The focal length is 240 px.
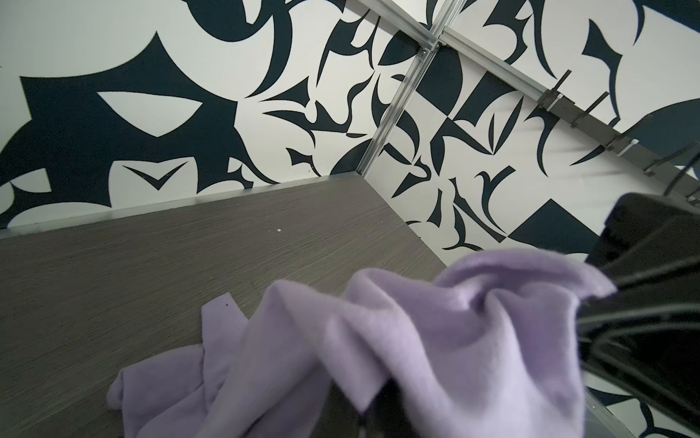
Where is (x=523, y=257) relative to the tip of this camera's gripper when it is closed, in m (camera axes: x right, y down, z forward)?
(0.064, -0.034, -0.001)

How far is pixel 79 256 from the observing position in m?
0.319

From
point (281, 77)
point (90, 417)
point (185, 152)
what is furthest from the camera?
point (281, 77)

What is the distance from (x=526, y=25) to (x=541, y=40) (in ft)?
0.166

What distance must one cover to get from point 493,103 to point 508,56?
0.329ft

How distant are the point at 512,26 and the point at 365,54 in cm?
35.6

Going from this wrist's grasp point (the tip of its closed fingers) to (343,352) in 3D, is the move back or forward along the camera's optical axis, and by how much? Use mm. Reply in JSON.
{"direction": "back", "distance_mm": 20}

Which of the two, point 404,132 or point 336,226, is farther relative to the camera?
point 404,132

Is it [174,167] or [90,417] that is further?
[174,167]

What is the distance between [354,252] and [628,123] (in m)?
0.617

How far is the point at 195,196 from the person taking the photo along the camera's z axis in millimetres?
484

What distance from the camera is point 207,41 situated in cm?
34.3

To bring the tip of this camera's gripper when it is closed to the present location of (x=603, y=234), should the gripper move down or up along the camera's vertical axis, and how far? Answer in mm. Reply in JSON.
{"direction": "up", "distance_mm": 37}

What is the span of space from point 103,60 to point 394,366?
1.418ft

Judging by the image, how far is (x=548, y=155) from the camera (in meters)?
0.579

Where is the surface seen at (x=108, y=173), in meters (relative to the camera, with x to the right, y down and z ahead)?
(-0.371, -0.050, 0.362)

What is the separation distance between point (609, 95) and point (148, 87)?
82.5cm

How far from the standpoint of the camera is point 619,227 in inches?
4.99

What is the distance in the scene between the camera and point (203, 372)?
29.9 cm

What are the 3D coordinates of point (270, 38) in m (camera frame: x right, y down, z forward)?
(-0.144, -0.264, 0.400)

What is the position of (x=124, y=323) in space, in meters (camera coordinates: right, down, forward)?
(-0.284, 0.128, 0.296)

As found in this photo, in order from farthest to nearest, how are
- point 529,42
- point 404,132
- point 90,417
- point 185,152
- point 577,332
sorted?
point 404,132 → point 529,42 → point 185,152 → point 90,417 → point 577,332

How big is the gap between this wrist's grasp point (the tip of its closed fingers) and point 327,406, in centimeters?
3.3

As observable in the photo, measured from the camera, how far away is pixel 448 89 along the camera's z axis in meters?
0.683

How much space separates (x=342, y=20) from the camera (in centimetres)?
46.4

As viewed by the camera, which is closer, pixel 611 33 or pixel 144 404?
pixel 144 404

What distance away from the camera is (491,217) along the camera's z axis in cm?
67.9
